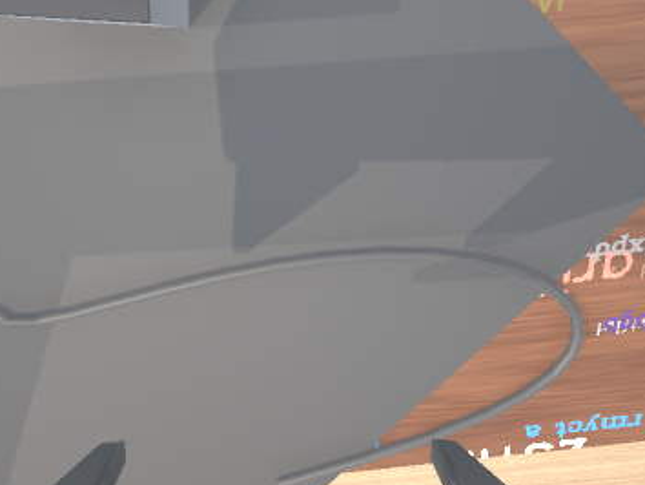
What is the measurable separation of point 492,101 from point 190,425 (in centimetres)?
18.7

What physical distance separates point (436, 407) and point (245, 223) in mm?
127

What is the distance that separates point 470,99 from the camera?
175mm

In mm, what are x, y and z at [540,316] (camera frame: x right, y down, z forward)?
(93, 31, 217)

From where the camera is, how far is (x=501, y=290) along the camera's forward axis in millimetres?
209

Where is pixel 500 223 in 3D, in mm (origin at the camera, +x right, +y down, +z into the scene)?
(69, -8, 196)

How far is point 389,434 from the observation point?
23.5 cm

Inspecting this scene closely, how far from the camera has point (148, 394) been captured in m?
0.21

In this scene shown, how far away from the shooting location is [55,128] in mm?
161

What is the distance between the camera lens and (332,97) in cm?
16.9

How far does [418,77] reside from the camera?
17.0 centimetres

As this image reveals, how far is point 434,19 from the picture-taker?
0.16m

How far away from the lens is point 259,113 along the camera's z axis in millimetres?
168

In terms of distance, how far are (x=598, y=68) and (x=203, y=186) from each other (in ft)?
0.48

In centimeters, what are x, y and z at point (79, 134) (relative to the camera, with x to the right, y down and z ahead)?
(-8.7, -3.9, 16.3)
